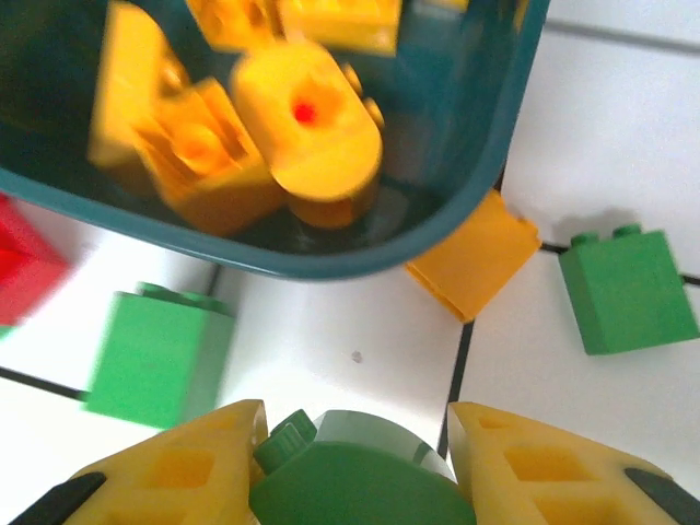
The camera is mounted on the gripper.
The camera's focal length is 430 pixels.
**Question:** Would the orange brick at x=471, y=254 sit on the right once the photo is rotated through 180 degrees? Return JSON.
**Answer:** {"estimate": "no"}

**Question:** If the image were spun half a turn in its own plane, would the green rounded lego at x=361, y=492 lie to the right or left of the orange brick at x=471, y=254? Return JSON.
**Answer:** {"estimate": "right"}

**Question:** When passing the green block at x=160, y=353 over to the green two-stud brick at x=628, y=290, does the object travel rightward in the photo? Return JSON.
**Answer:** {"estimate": "yes"}

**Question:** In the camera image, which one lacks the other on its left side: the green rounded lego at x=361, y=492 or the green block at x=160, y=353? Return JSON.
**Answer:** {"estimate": "the green block"}

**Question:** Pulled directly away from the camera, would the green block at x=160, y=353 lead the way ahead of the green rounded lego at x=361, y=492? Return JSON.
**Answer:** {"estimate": "yes"}

